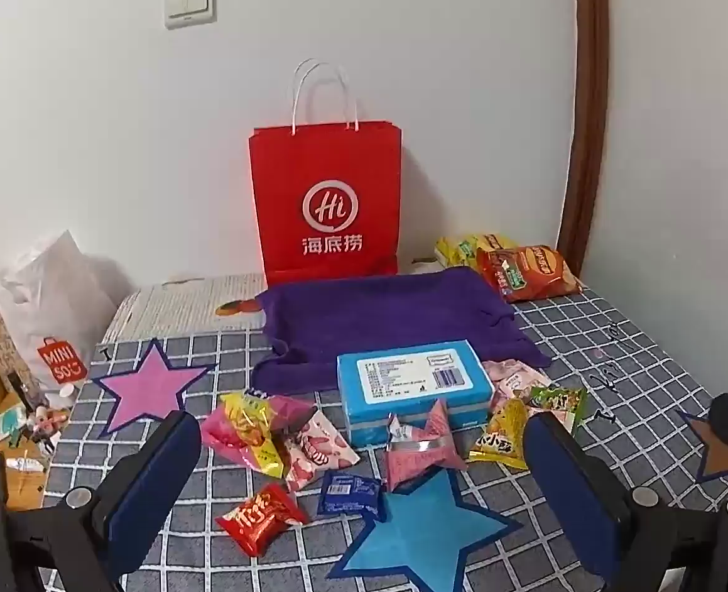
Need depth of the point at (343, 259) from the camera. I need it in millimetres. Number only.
633

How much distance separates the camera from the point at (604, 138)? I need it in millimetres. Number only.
689

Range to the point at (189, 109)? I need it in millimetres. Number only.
553

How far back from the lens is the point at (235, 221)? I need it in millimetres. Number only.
674

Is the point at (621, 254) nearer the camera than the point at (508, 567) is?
no

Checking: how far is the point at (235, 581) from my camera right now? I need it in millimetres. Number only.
242

